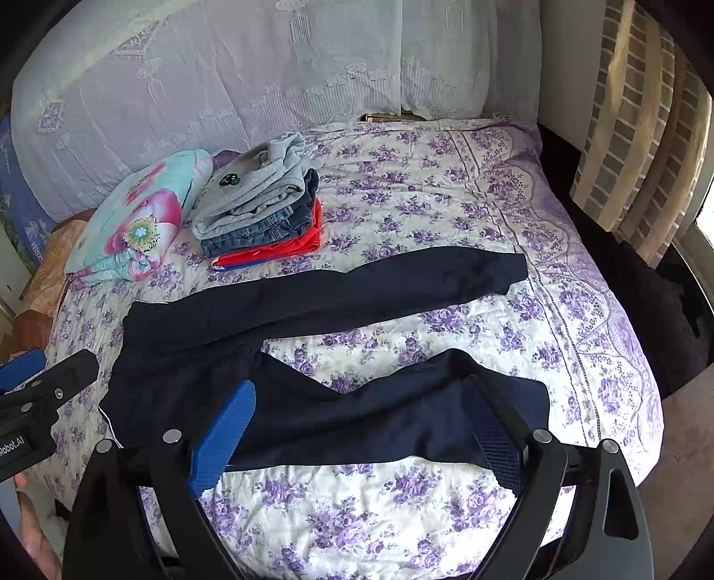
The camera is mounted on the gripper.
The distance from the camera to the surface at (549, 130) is 58.7 centimeters.
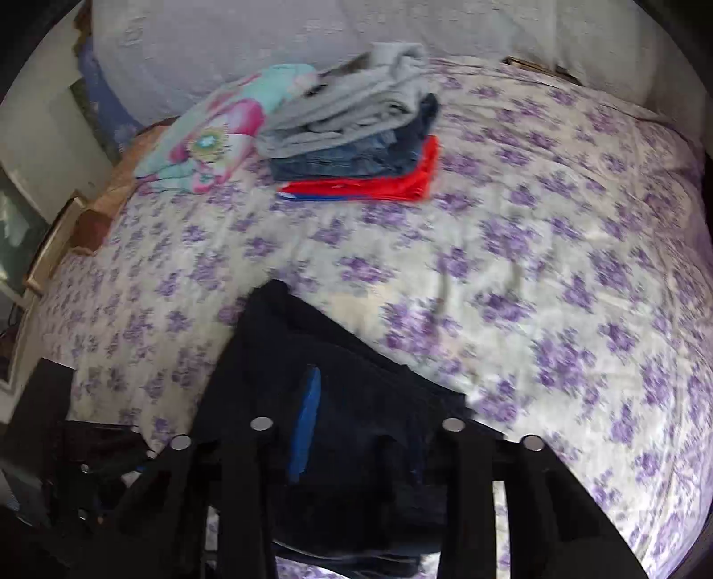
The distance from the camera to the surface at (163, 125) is 66.4 centimeters.
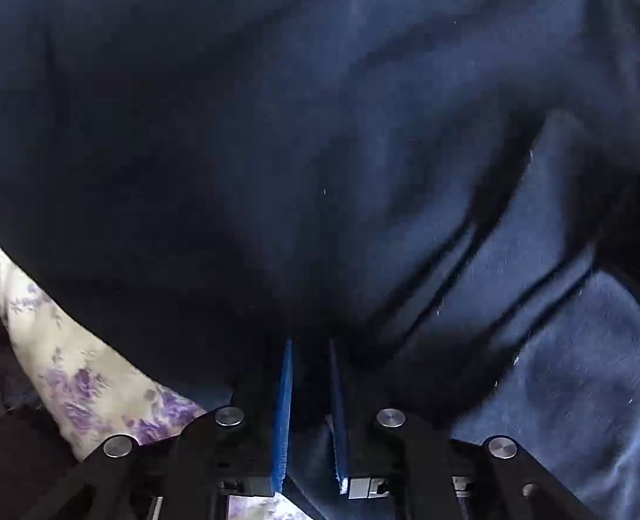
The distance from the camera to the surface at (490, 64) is 11.2 centimeters.
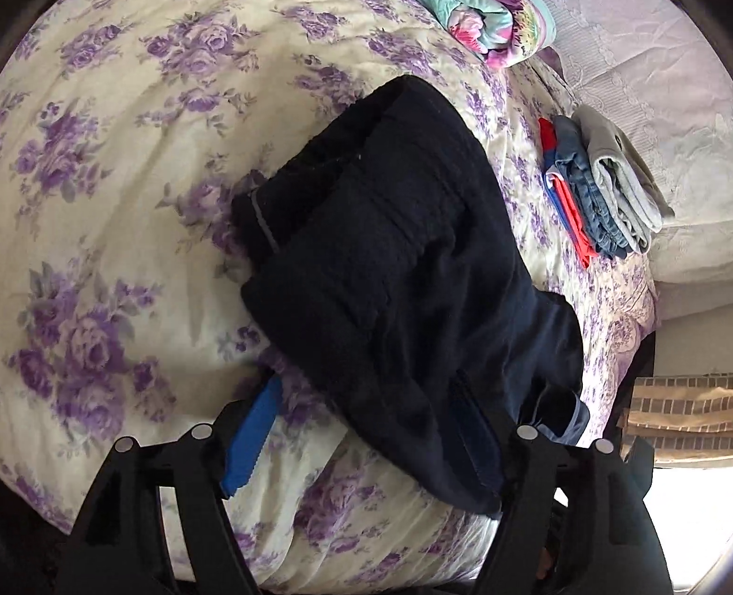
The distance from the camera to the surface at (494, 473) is 6.8 centimeters.
